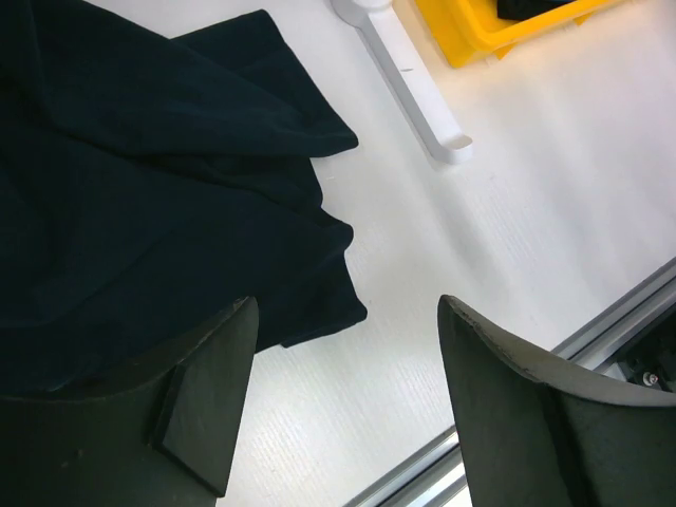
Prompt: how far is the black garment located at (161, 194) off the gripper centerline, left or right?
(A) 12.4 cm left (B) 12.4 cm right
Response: A

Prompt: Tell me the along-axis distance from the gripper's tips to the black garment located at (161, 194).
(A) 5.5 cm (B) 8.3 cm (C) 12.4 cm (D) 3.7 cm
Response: C

